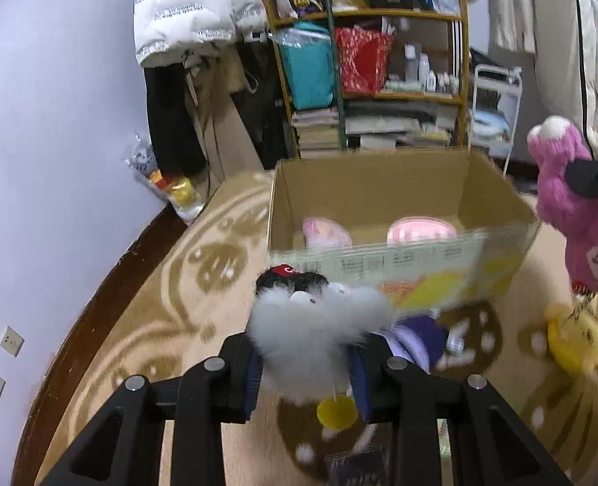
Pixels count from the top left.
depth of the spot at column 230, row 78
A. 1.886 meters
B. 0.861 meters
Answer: B. 0.861 meters
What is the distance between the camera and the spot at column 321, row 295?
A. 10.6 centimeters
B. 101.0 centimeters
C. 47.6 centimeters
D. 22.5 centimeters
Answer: A. 10.6 centimeters
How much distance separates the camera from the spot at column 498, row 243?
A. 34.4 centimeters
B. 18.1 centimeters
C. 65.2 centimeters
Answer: B. 18.1 centimeters
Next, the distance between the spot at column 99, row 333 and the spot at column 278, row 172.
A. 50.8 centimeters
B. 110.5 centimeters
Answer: B. 110.5 centimeters
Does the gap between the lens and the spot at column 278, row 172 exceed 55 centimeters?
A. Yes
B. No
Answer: B. No
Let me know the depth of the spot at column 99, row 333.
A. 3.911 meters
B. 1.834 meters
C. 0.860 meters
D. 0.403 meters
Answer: C. 0.860 meters
